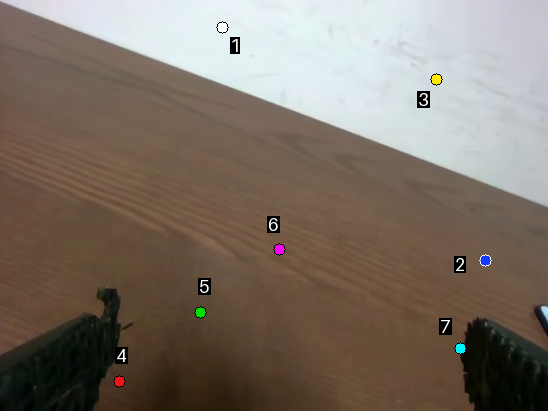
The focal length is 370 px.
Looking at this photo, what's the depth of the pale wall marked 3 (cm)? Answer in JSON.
{"answer_cm": 52.9}
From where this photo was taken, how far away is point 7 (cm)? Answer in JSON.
{"answer_cm": 31.4}
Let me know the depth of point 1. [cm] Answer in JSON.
{"answer_cm": 54.5}
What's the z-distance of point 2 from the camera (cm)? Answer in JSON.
{"answer_cm": 43.0}
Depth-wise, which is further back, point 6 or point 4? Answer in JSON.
{"answer": "point 6"}
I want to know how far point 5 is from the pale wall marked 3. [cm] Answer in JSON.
{"answer_cm": 46.8}
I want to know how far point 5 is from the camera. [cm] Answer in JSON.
{"answer_cm": 27.1}
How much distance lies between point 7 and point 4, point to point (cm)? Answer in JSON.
{"answer_cm": 27.1}
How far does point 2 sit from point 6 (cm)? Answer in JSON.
{"answer_cm": 26.3}
